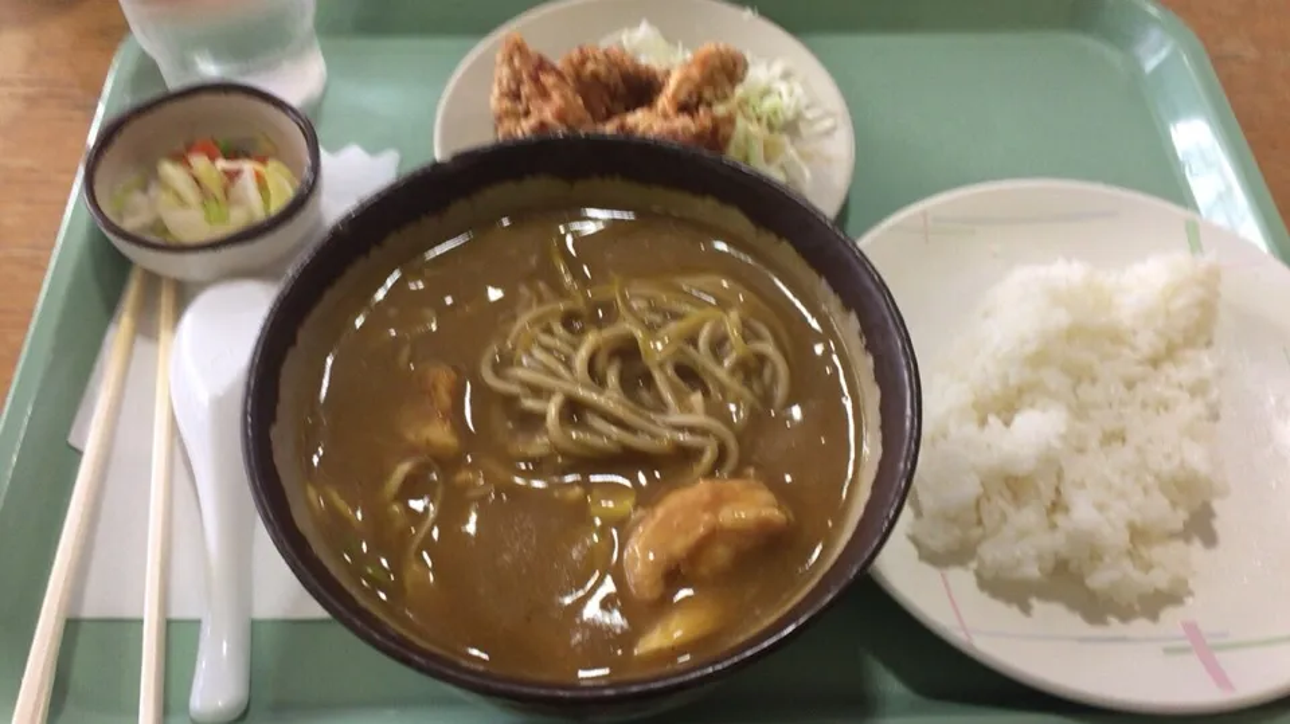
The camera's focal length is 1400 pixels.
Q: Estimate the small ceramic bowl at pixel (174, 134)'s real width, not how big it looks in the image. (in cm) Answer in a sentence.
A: The true width of the small ceramic bowl at pixel (174, 134) is 9.0cm.
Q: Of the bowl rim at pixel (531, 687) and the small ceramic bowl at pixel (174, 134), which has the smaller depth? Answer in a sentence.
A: Checking the bowl rim at pixel (531, 687) against the small ceramic bowl at pixel (174, 134), the one with less depth is the bowl rim.
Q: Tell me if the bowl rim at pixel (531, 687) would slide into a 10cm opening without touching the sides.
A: No
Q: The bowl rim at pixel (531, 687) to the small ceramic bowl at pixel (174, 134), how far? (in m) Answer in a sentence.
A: distance from the bowl rim at pixel (531, 687) to the small ceramic bowl at pixel (174, 134) is roughly 0.310m
